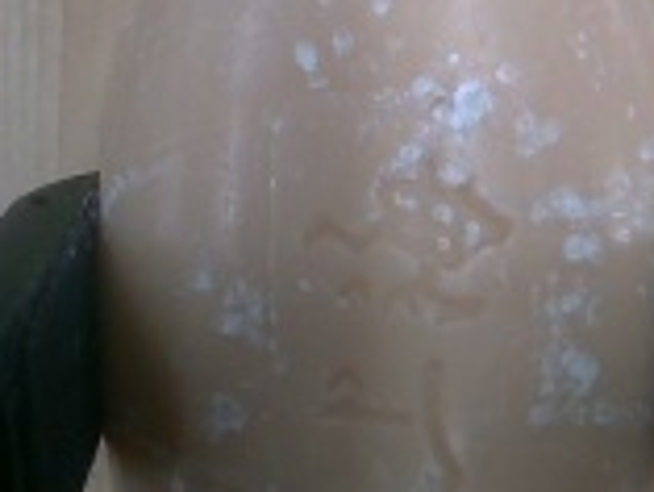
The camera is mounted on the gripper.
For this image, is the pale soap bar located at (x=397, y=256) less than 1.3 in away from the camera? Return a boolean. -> False
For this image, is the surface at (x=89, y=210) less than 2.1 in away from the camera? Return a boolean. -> False
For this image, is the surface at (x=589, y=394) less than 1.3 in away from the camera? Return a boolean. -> False
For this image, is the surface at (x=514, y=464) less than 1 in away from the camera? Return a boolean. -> False
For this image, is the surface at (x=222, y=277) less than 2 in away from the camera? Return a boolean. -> False
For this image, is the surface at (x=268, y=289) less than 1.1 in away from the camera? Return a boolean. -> False
